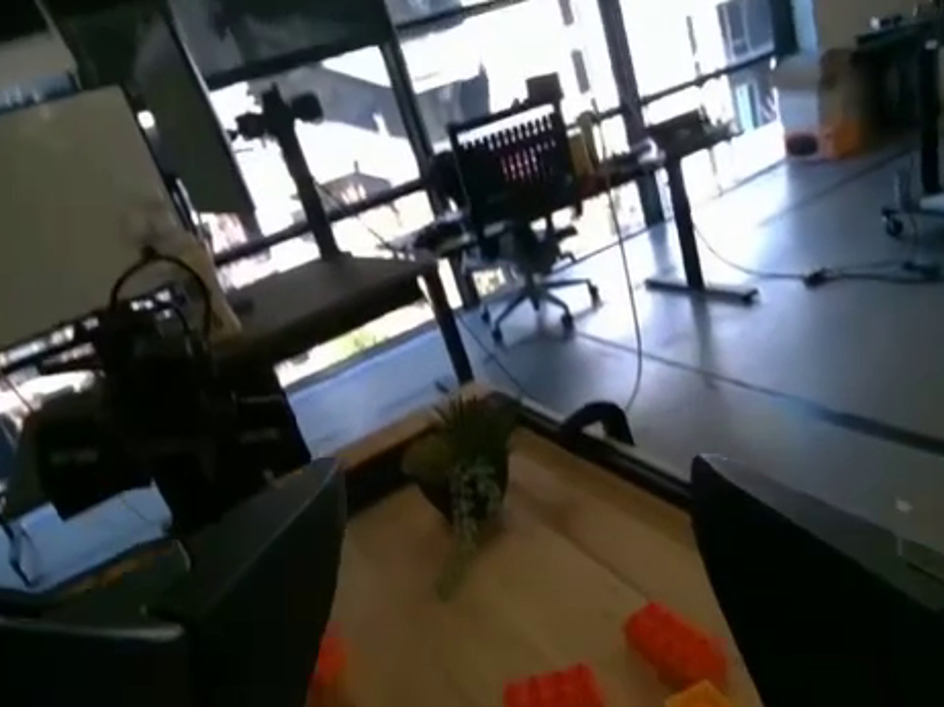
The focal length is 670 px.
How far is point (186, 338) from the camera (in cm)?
56.3
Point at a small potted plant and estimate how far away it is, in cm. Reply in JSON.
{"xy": [456, 460], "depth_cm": 65.2}
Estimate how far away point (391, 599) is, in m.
0.604
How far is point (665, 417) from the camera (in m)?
2.364
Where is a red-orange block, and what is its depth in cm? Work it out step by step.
Location: (679, 650)
Edge pixels: (660, 676), (691, 628)
Span in the image = √((691 - 660)² + (676 - 628)²) = 57 px
Actual span ≈ 3.8 cm
Distance = focal length · actual span / span in the image = 670 · 3.8 / 57 = 44.7 cm
